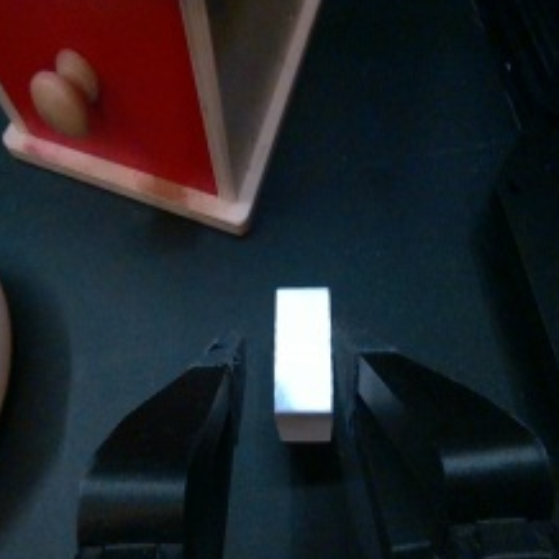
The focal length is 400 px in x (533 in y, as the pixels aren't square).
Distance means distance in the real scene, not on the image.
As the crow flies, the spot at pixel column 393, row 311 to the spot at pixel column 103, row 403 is 139 millimetres.
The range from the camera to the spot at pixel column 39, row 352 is 194 millimetres.
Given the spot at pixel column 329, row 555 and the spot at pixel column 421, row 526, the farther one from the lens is the spot at pixel column 329, row 555.
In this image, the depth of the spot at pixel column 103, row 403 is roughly 183 millimetres.
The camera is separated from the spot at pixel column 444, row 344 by 183 millimetres.
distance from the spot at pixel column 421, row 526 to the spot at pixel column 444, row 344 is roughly 93 millimetres
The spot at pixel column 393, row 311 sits 190 millimetres from the camera.
